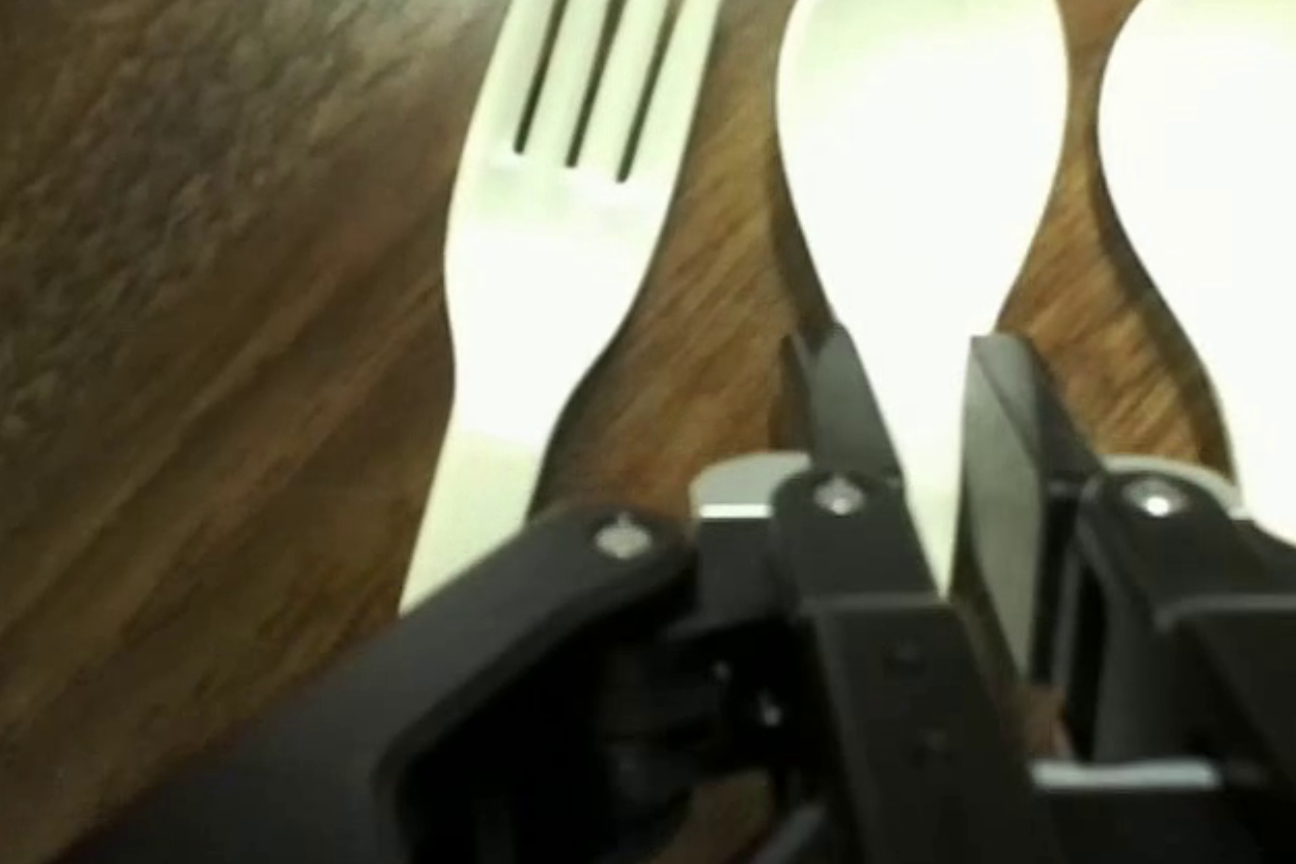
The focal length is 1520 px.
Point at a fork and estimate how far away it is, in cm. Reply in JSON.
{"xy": [575, 152], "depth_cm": 18.2}
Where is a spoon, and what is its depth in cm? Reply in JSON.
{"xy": [1247, 110], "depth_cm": 18.8}
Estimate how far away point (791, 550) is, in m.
0.121
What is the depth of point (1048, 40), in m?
0.185
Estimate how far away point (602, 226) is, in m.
0.178
